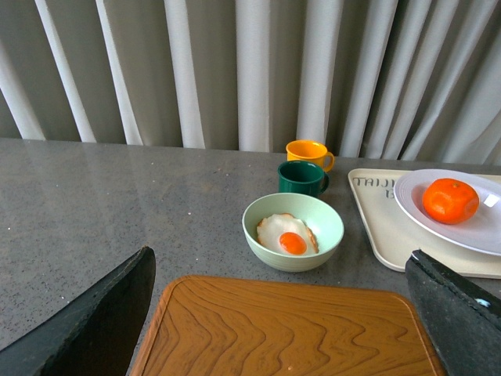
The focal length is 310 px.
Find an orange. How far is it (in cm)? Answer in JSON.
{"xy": [451, 201], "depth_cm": 45.4}
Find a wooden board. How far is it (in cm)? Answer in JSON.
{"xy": [216, 325], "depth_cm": 32.5}
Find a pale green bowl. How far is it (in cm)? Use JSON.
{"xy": [318, 215], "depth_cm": 44.5}
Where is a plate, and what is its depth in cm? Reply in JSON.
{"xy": [477, 234], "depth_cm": 46.6}
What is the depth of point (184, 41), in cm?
57.2
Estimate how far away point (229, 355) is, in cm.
29.8
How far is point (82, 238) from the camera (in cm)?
45.8
